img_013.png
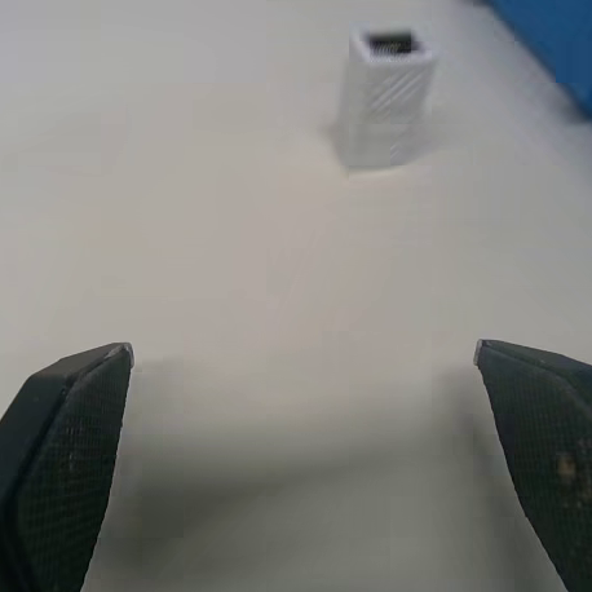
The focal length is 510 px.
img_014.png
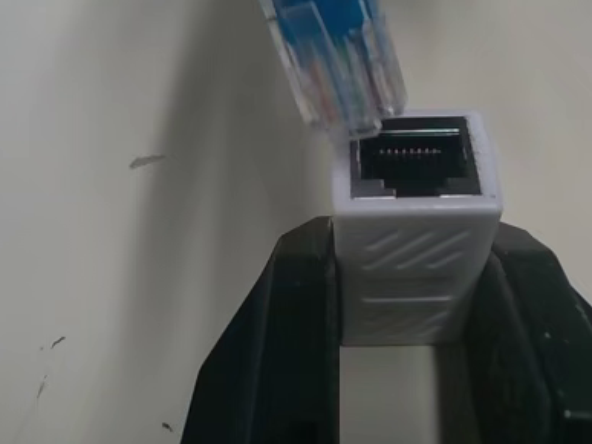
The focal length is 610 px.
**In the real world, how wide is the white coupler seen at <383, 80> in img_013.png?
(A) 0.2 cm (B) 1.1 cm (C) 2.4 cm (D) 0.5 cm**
(C)

